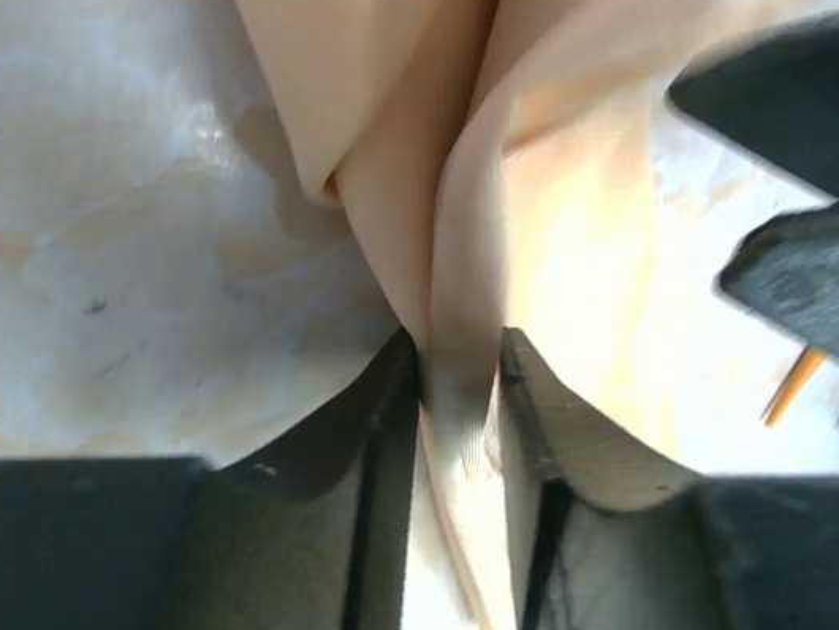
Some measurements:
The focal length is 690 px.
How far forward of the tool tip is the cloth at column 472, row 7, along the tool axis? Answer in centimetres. 3.7 centimeters.
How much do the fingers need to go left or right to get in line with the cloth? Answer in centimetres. Right by 0.3 centimeters.
